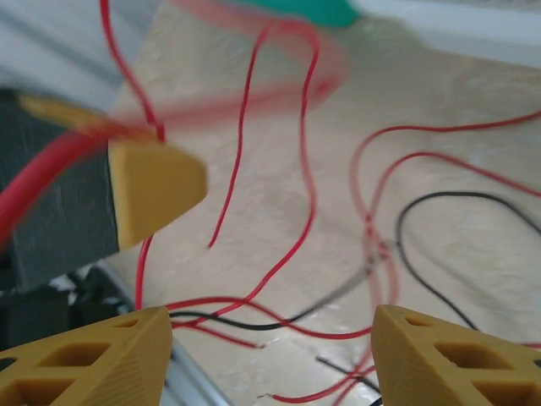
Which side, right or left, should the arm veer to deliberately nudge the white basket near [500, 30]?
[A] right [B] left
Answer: A
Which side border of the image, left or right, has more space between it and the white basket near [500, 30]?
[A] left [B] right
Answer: A
